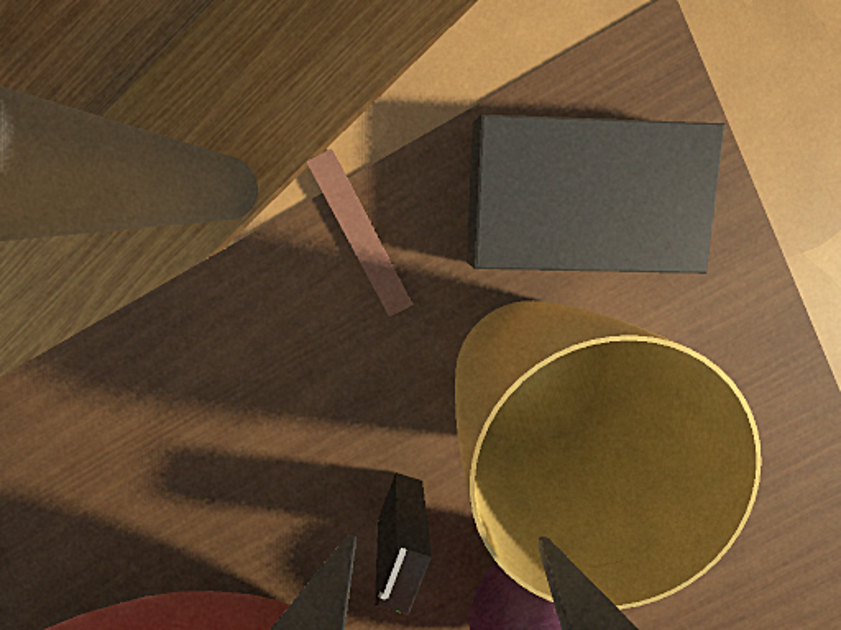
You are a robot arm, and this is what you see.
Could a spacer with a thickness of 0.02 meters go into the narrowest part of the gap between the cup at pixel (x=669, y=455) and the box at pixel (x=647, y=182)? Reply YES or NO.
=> NO
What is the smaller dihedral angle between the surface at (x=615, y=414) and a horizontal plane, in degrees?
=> 84
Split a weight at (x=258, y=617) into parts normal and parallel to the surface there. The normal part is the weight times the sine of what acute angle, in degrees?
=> 21
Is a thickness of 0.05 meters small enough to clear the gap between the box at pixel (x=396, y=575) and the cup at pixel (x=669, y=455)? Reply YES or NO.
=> NO
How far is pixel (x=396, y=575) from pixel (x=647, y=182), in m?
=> 0.15
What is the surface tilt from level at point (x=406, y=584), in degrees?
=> 0
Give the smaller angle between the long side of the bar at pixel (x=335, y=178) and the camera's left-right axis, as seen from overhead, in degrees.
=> 63
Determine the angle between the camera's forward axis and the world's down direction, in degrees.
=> 11
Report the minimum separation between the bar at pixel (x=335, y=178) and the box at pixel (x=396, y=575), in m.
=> 0.06
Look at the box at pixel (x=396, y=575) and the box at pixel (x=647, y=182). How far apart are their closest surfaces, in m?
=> 0.09
